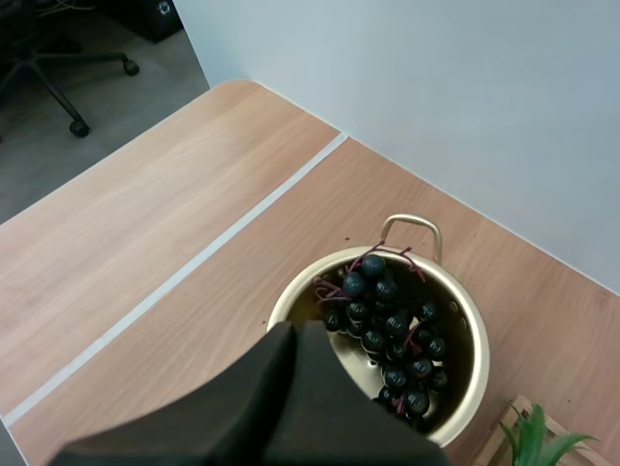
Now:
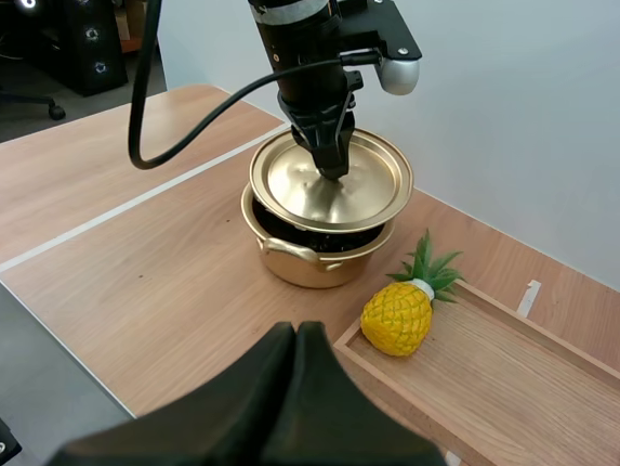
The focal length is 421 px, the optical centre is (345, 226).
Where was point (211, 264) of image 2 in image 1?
hidden
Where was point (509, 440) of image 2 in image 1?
out of view
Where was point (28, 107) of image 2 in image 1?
[106, 64]
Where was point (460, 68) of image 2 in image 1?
[610, 99]
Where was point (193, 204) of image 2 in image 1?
[224, 294]
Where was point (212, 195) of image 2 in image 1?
[247, 276]
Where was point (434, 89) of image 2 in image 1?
[558, 123]
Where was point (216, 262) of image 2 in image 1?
hidden
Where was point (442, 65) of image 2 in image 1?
[574, 91]
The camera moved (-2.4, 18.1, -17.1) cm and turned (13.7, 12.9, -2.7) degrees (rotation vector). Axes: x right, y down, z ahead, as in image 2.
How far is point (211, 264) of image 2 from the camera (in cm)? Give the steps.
Same point in image 1: hidden, so can't triangulate
Depth by eye ≈ 45.8 cm
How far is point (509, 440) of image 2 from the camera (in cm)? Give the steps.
Same point in image 1: out of view, so can't triangulate
Depth by eye ≈ 35.1 cm
